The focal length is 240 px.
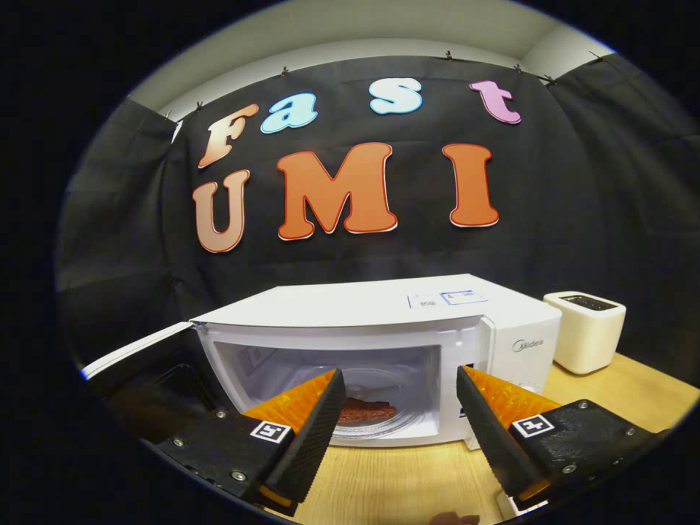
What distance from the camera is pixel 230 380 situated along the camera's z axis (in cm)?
25.3

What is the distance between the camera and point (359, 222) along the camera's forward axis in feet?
2.11

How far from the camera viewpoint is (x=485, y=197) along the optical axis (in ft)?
1.89

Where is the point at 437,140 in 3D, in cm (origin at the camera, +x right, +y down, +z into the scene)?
(24.9, -43.3, 59.2)

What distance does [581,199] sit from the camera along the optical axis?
19.61 inches

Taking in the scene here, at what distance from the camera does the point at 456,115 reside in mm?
575

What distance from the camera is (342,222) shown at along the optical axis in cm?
65.6

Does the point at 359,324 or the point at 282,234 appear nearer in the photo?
the point at 359,324

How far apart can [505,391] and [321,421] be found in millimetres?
99

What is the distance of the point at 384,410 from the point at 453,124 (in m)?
0.86

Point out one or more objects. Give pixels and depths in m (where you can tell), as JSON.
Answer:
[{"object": "food", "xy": [363, 410], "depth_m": 0.268}, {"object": "wooden table", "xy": [394, 485]}]

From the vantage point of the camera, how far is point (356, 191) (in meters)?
0.64

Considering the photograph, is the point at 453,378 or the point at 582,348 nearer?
the point at 453,378

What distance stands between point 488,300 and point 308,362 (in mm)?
397

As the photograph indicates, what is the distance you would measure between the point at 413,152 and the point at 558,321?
63.8cm

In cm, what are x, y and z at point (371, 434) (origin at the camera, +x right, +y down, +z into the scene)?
(1.4, 26.1, 23.5)

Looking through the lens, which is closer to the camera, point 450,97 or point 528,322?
point 528,322

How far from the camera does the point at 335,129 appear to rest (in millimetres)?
644
